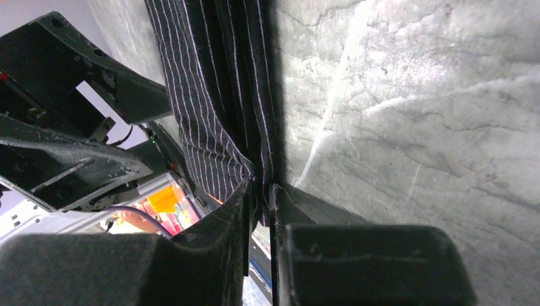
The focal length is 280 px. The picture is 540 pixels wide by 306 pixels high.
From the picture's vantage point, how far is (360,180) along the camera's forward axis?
3.63 inches

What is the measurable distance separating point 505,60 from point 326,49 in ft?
0.139

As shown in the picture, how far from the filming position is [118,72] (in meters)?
0.215

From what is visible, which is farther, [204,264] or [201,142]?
[201,142]

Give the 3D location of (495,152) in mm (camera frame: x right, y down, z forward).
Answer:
(43, 0, 54)

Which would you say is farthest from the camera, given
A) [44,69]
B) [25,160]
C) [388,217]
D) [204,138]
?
[44,69]

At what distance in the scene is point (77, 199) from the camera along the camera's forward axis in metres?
0.193

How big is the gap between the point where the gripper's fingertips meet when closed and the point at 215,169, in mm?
33

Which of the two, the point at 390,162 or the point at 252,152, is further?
the point at 252,152

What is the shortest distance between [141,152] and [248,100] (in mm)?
360

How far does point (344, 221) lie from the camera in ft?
0.368

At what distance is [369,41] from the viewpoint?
0.066 m

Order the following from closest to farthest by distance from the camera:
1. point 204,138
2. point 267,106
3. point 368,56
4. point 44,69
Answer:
1. point 368,56
2. point 267,106
3. point 204,138
4. point 44,69

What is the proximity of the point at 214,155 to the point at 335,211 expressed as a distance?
0.077 meters

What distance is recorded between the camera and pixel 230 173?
15.4 centimetres

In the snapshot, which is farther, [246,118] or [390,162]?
[246,118]

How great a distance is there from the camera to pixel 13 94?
19.2 centimetres

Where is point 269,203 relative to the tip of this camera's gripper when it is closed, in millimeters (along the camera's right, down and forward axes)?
(3, 7, -14)

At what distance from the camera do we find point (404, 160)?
0.240 ft

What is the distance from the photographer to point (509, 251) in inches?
2.38

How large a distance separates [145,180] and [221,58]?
0.365 m

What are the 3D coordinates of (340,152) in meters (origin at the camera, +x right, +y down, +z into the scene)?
(0.022, 0.000, 0.094)

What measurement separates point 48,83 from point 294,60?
21.0 centimetres

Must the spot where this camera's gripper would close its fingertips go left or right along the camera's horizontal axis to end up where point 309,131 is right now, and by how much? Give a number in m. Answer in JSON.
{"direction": "right", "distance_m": 0.019}

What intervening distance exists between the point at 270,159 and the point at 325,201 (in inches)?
1.23

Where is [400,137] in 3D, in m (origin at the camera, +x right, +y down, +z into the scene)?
(0.032, -0.004, 0.071)

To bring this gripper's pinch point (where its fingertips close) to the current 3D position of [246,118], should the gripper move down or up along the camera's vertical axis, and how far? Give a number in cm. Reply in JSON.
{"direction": "up", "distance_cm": 3.3}
